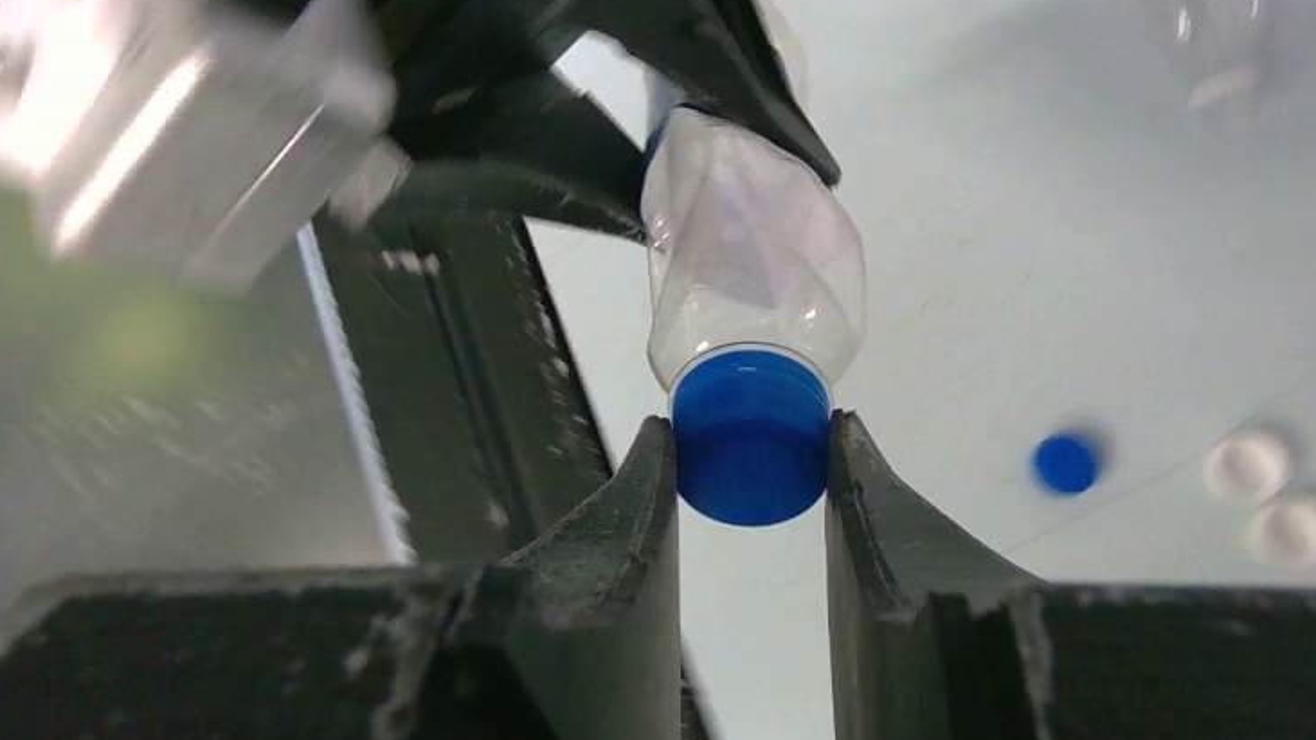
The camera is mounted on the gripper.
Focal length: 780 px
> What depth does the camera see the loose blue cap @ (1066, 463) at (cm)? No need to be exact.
38
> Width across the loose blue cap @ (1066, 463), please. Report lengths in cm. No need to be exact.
3
